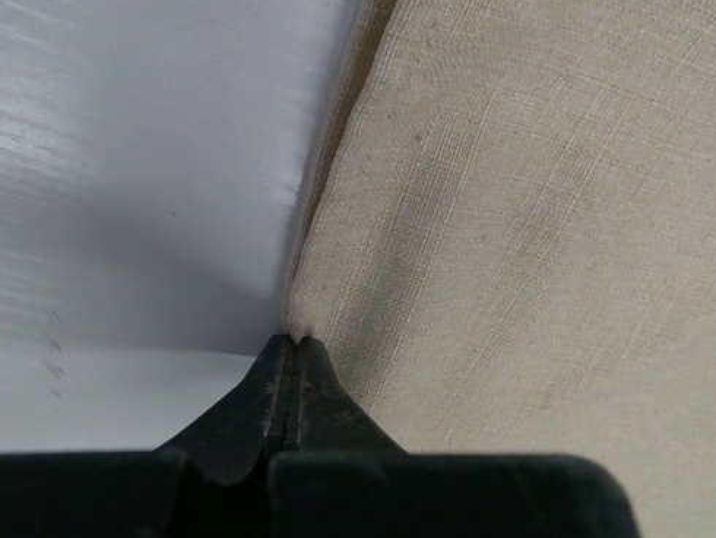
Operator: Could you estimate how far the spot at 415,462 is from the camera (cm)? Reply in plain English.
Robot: The spot at 415,462 has a depth from the camera of 3.4 cm.
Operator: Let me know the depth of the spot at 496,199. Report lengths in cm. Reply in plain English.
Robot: The distance from the camera to the spot at 496,199 is 13.8 cm.
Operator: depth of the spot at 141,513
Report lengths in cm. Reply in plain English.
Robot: The distance between the lens and the spot at 141,513 is 3.2 cm.
